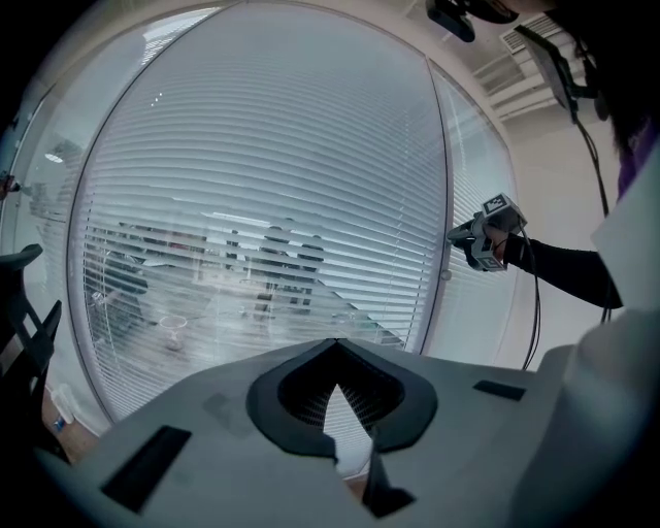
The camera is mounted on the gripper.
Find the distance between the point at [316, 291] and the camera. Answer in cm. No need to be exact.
about 29 cm
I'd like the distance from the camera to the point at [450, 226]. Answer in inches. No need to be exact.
about 16 in
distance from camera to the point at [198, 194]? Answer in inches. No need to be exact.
about 8 in
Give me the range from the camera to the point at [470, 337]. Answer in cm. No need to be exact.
about 55 cm
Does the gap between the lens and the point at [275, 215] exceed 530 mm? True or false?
false
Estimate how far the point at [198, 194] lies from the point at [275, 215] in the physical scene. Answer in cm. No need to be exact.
about 15 cm
